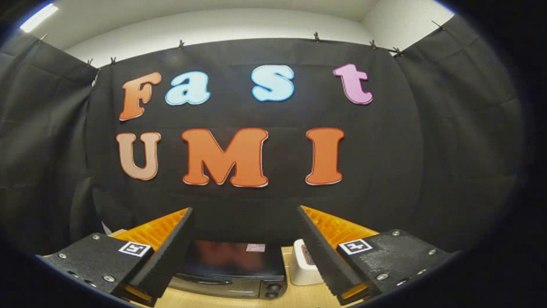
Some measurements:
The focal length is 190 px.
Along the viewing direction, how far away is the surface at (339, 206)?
Around 0.810 metres.
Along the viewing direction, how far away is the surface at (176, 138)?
Around 0.790 metres.
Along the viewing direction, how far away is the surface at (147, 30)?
Around 1.403 metres.
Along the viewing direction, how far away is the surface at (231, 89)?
Around 0.806 metres.
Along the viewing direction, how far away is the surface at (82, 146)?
Around 0.741 metres.
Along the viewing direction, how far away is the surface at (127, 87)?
Around 0.776 metres.
